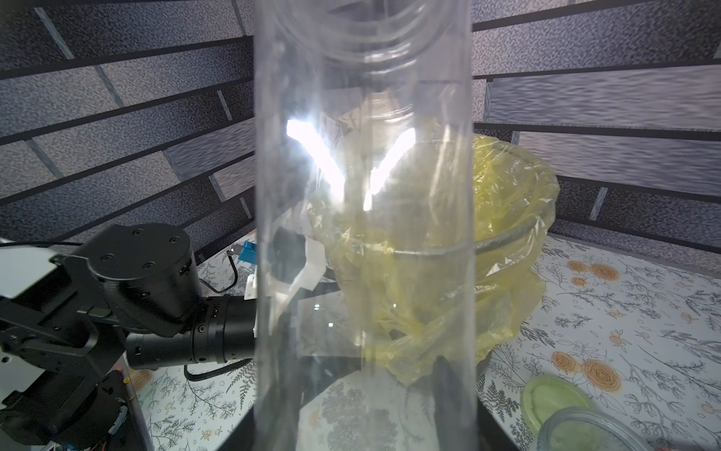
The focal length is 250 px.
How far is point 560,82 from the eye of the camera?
0.47 meters

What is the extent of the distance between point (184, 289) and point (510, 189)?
0.34 meters

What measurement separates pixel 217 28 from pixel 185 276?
692 millimetres

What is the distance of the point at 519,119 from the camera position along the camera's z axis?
21.12 inches

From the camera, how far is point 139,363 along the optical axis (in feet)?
0.70

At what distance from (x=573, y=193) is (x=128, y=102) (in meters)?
0.97

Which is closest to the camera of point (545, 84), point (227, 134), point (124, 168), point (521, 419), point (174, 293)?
point (174, 293)

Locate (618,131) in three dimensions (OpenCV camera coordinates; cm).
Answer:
(45.8, -16.1, 45.2)

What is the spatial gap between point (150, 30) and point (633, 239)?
3.567ft

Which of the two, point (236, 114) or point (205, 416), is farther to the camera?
point (236, 114)

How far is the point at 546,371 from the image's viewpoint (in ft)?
1.18

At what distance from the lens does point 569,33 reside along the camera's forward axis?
43.1cm

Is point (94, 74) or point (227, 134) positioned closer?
point (94, 74)

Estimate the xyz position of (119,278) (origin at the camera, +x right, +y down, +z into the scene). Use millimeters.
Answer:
(-162, 31, 166)

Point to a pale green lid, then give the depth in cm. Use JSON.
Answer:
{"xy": [554, 398], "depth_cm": 32.3}

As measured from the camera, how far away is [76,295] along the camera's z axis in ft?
0.65

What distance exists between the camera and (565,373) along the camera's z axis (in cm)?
35.6

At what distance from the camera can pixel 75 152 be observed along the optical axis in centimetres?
50.3
